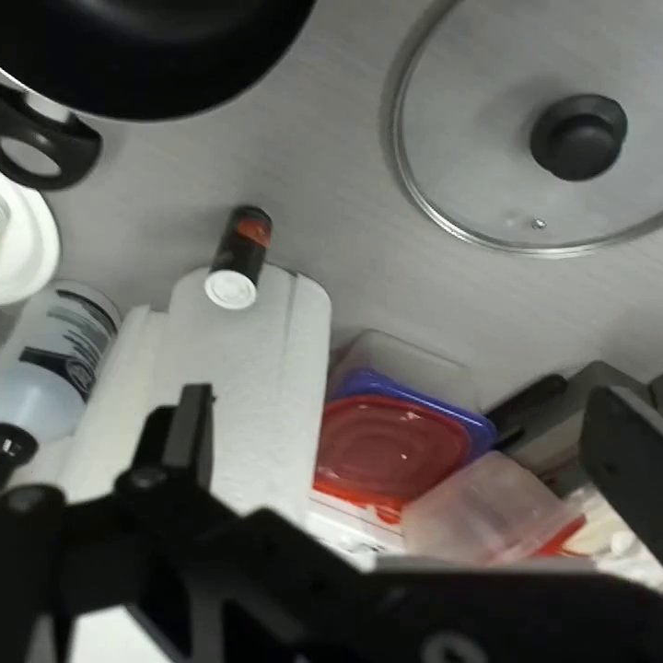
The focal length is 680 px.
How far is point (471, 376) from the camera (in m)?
0.69
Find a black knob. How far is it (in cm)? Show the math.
Pixel: (580, 130)
Opposite edges: (562, 179), (593, 95)
Apparent size = √((593 - 562)² + (179 - 95)²) = 90 px
Physical size ≈ 5.8 cm
Distance = focal length · physical size / apparent size = 680 · 5.8 / 90 = 43.8 cm
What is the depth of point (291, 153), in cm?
54.7
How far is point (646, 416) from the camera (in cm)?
13.9
